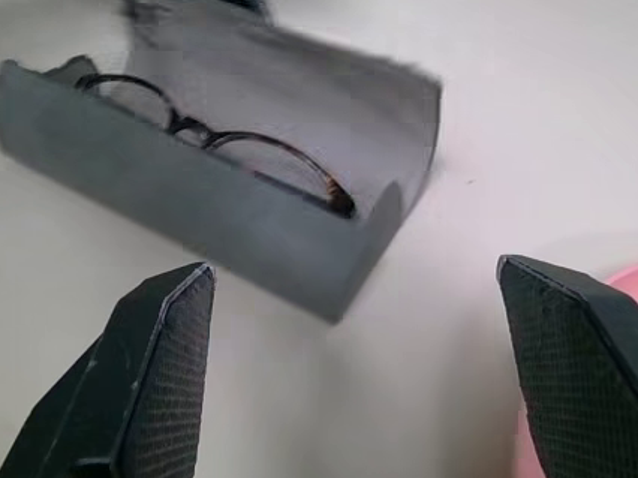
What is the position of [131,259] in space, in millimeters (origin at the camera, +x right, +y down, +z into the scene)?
(-65, 7, 202)

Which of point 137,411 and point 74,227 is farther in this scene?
point 74,227

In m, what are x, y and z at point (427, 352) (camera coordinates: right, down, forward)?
(0.033, 0.035, 0.183)

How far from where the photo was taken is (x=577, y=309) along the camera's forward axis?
77 mm

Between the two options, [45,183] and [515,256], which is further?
[45,183]

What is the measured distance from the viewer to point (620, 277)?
0.636 feet

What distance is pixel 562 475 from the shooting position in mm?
79

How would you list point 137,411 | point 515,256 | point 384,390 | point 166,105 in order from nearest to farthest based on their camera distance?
point 137,411, point 515,256, point 384,390, point 166,105

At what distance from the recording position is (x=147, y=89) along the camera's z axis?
23.7 centimetres

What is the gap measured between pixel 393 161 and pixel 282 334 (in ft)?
0.30

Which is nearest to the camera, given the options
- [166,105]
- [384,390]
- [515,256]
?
[515,256]

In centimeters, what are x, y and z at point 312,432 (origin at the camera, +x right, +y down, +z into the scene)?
(-0.2, 5.3, 16.3)

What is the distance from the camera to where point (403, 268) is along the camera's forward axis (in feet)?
0.68

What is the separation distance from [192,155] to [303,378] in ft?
0.27

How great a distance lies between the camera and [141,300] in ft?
0.26

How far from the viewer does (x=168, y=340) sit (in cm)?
7.4

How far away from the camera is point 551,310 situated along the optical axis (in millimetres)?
84

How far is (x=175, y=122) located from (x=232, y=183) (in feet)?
0.21

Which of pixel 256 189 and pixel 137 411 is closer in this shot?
pixel 137 411

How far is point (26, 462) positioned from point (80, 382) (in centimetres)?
1.0

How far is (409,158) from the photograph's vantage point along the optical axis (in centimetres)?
24.0

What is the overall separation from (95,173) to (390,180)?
0.11 meters
